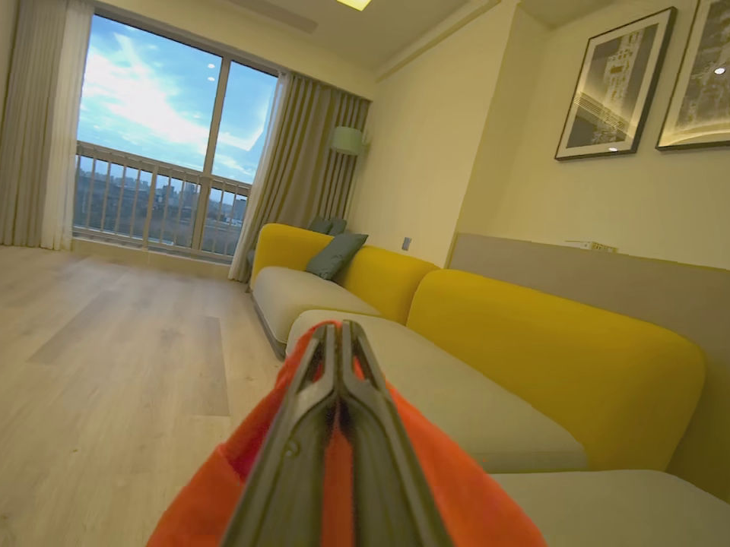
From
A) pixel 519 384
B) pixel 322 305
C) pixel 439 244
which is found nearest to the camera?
pixel 519 384

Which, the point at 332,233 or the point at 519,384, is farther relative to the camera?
the point at 332,233

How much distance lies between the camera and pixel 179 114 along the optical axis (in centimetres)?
358.7

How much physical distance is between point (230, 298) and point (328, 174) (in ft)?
5.645

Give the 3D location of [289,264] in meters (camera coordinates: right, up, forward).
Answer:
(-0.622, 0.065, 3.092)

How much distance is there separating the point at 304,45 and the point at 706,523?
4086 millimetres

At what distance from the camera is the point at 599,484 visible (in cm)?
75.7

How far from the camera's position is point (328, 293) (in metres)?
2.145

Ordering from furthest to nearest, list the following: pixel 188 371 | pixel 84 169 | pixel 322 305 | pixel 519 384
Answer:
pixel 84 169 → pixel 322 305 → pixel 188 371 → pixel 519 384

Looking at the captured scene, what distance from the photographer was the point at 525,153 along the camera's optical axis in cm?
237.4

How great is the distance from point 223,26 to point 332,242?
2250 millimetres

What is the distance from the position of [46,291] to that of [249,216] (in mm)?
1957

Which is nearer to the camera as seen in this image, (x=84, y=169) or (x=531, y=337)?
(x=531, y=337)

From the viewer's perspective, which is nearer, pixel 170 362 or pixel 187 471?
pixel 187 471

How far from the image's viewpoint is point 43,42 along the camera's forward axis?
280.7 centimetres

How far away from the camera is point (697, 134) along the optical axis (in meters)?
1.591

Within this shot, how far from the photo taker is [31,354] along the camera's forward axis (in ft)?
4.500

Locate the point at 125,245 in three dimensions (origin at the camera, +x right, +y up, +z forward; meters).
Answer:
(-2.377, 0.280, 3.602)

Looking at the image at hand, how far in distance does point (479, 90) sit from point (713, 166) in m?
1.308

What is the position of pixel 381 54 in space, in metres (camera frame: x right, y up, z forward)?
(0.152, 2.046, 3.556)

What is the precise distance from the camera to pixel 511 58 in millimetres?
2306

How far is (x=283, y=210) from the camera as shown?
3857 millimetres

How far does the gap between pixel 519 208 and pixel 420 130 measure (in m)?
1.077
